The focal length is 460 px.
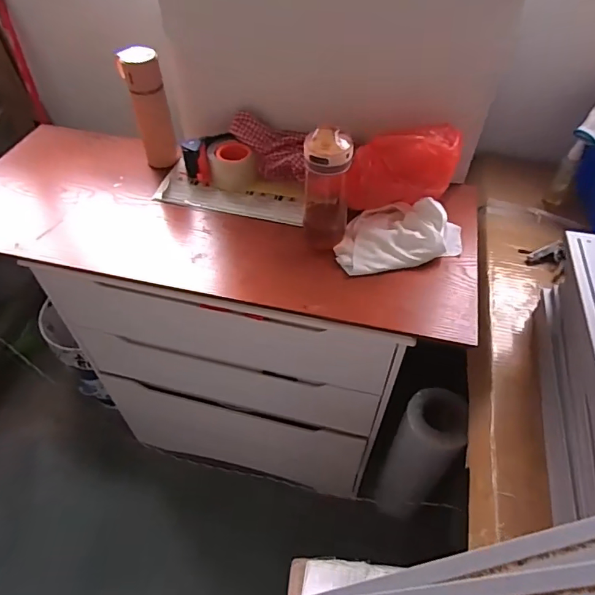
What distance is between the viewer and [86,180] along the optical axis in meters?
0.96

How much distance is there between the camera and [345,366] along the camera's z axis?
2.842 ft

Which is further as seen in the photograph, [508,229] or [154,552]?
[154,552]

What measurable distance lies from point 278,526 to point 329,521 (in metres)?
0.16

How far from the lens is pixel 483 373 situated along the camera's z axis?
71.0cm

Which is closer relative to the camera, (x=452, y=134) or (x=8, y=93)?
(x=452, y=134)

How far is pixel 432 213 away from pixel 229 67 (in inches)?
19.65

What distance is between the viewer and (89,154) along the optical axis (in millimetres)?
1002

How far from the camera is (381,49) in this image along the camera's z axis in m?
0.88

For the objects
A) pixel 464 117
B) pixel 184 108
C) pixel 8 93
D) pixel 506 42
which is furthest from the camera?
pixel 8 93

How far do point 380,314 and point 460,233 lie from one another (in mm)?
237

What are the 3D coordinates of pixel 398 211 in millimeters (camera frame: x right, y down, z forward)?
(181, -154, 821)

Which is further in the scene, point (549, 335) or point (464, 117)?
point (464, 117)

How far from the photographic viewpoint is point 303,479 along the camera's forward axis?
1.42 metres

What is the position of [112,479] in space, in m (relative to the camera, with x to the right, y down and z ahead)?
(-0.555, 0.546, 1.371)

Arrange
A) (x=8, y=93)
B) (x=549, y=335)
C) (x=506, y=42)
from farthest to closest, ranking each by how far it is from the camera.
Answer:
(x=8, y=93)
(x=506, y=42)
(x=549, y=335)

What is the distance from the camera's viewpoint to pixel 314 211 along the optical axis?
0.76 metres

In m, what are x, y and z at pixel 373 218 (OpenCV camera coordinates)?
(0.136, -0.143, 0.822)

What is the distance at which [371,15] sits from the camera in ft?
2.79

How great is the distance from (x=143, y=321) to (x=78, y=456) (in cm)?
67.6

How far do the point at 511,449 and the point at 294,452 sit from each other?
0.91m

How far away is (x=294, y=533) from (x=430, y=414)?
2.293ft

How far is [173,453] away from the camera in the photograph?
143.4cm
